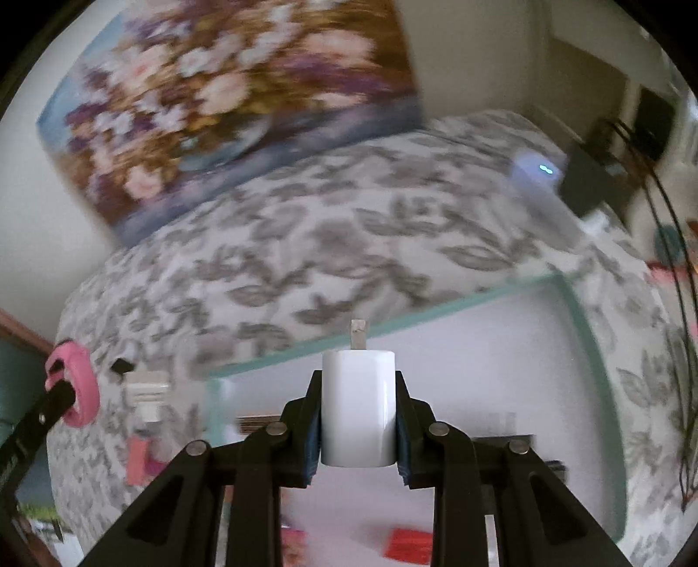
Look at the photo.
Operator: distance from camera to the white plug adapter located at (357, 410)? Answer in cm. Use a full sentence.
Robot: Measured from the camera, the white plug adapter located at (357, 410) is 8.4 centimeters away.
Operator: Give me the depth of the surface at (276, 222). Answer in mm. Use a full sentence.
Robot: The range from the camera to the surface at (276, 222) is 287 millimeters.
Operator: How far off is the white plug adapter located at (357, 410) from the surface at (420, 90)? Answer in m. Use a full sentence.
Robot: A string stretched from the surface at (420, 90) to the white plug adapter located at (357, 410) would measure 0.438 meters.
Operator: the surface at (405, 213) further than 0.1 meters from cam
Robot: yep
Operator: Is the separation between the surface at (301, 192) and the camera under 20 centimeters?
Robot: nope
